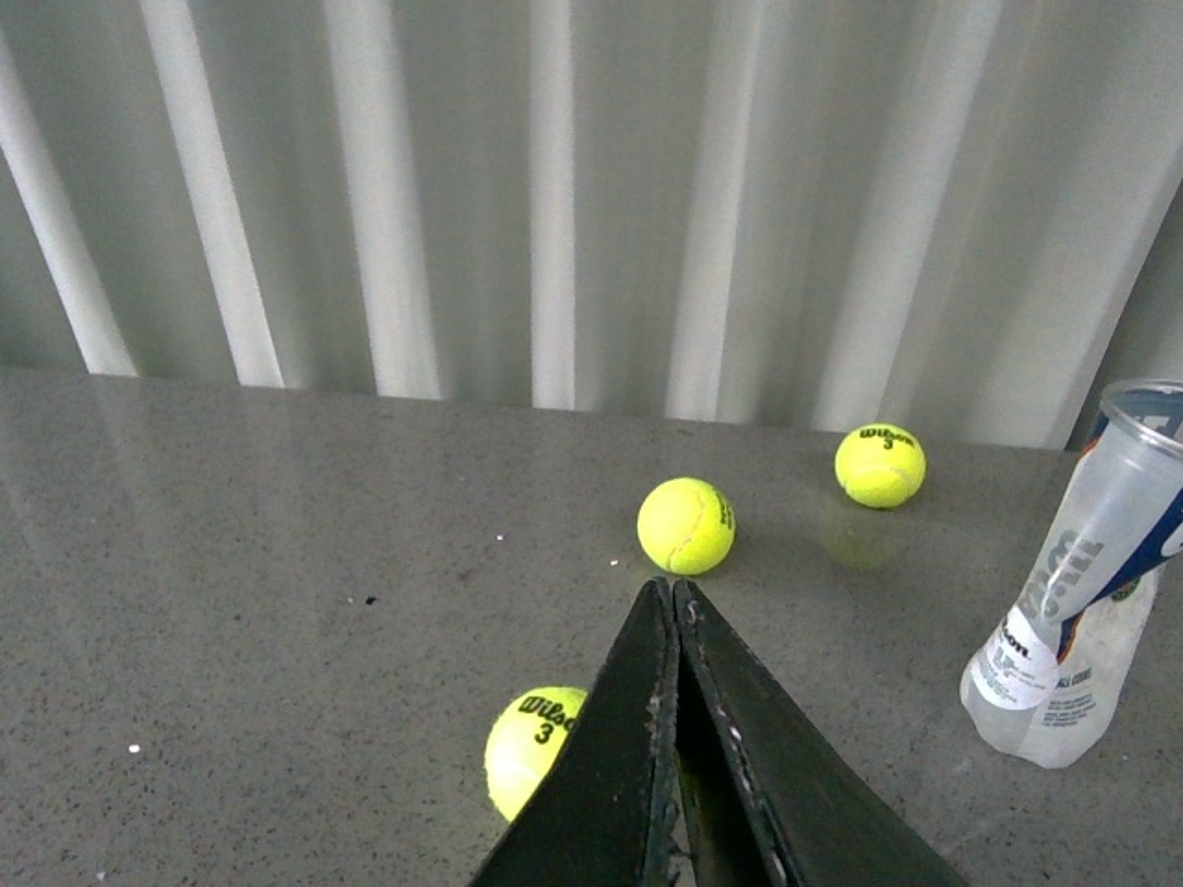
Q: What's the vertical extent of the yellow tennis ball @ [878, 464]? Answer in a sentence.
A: As it sits, the yellow tennis ball @ [878, 464] is 2.4 in tall.
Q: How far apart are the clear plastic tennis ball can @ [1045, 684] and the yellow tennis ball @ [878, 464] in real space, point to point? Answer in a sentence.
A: In the real scene, the clear plastic tennis ball can @ [1045, 684] and the yellow tennis ball @ [878, 464] are separated by 9.4 in, point to point.
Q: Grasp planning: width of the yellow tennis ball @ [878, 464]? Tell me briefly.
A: The yellow tennis ball @ [878, 464] is roughly 2.6 in across.
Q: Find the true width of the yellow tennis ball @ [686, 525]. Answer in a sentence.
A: The span of the yellow tennis ball @ [686, 525] from edge to edge is 2.6 in.
